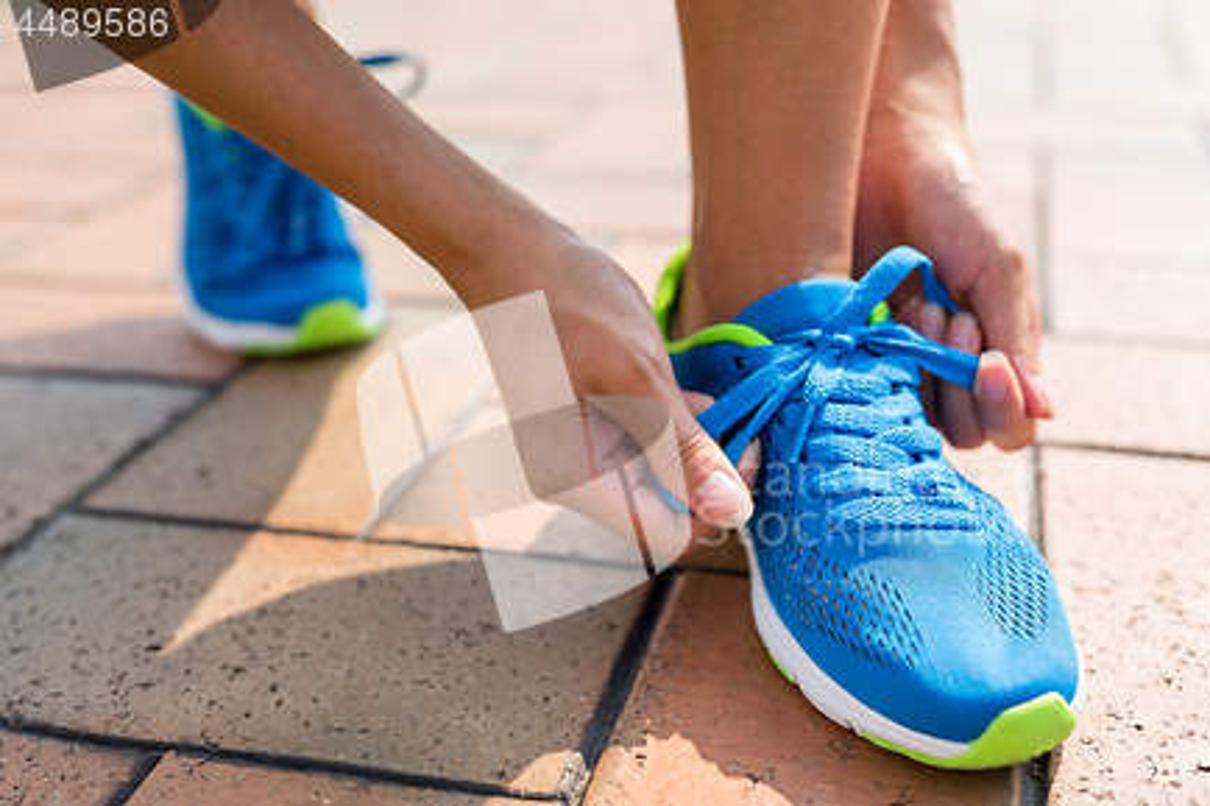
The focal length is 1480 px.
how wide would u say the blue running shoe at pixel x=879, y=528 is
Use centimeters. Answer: 8.1
